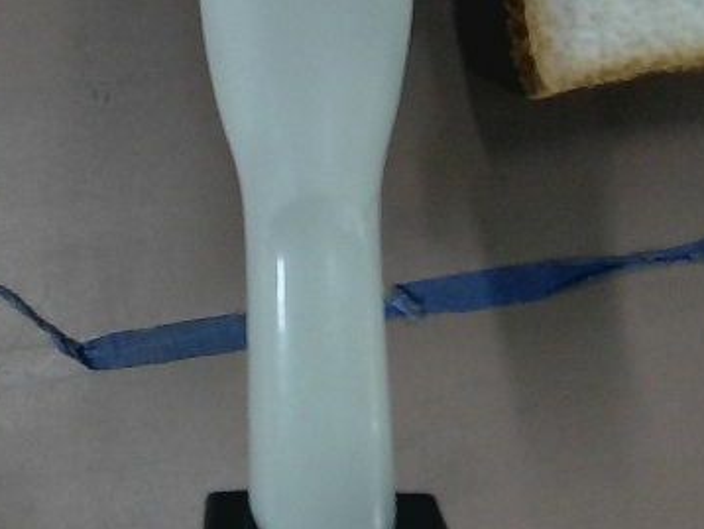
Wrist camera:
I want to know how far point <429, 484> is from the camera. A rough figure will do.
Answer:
10in
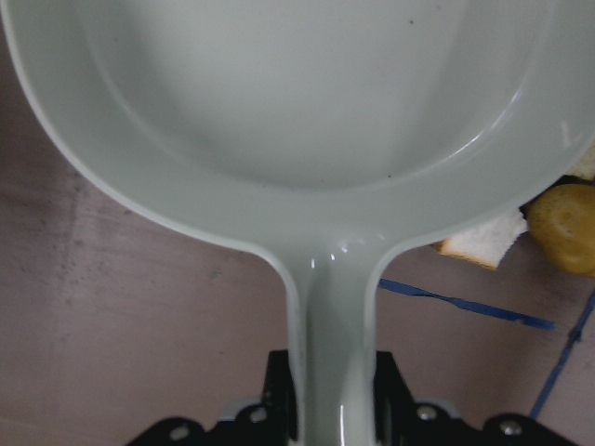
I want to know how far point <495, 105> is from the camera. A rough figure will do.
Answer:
8in
